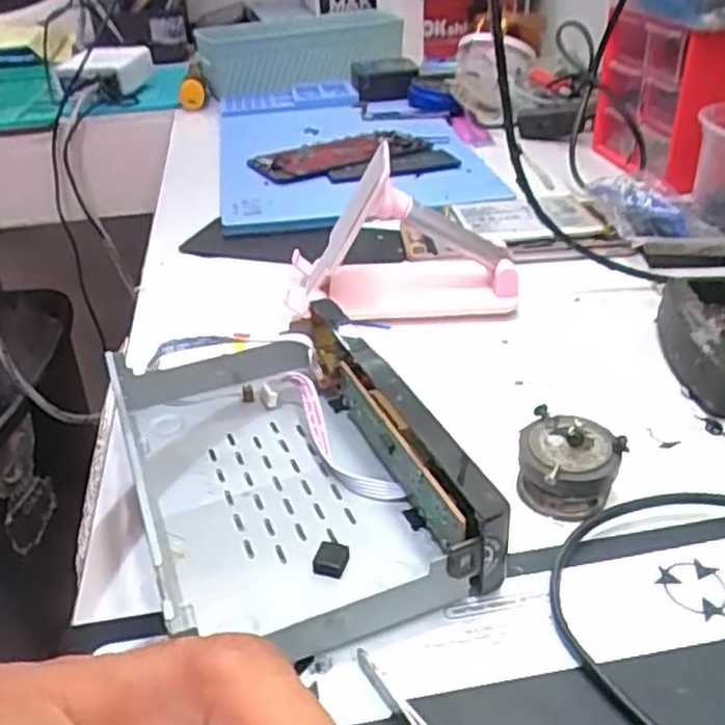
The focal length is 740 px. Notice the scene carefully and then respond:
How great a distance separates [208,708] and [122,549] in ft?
0.55

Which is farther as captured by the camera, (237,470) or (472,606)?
(237,470)

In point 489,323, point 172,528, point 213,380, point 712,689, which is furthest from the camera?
point 489,323

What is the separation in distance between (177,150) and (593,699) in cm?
77.2

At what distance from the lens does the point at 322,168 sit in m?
0.61

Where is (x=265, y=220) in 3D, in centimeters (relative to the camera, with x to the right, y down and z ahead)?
(-7.2, -10.5, 54.6)

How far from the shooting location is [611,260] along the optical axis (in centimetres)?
47.9

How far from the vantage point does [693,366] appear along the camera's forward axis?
34.7 cm

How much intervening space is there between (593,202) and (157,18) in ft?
2.55

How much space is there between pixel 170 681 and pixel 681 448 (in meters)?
0.26

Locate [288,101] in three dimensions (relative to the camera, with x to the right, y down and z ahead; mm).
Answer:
(-86, -303, 853)

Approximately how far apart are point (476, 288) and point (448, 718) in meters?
0.26

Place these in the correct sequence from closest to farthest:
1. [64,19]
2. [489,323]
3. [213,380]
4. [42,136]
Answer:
[213,380], [489,323], [42,136], [64,19]

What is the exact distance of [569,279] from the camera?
1.514 ft

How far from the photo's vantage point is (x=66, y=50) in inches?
43.53

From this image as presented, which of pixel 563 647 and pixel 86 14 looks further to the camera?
pixel 86 14

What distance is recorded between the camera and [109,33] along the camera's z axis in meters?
1.16

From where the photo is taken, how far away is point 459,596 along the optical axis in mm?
249

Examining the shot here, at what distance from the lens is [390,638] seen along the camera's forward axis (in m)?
0.24

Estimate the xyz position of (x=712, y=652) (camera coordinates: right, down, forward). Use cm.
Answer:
(11.2, 9.3, 23.5)

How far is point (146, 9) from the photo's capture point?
1.07 metres

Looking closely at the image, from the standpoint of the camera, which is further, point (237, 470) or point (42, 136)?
point (42, 136)

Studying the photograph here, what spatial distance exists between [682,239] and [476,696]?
1.202 feet
